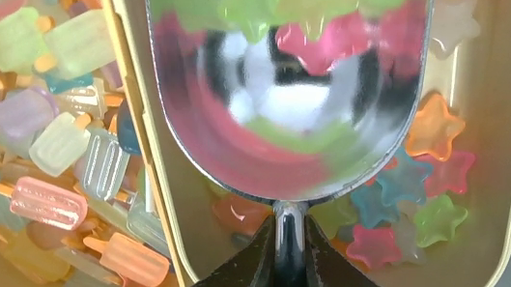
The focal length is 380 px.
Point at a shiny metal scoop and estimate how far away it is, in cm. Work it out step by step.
Pixel: (288, 137)
Endpoints: (161, 101), (417, 101)
Span in the image = 417 - 161 = 256 px
Physical span: about 6.7 cm
Depth = focal length * physical span / span in the image = 380 * 6.7 / 256 = 9.9 cm
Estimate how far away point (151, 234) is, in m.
0.15
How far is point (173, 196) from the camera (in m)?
0.11
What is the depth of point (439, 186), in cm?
13.3
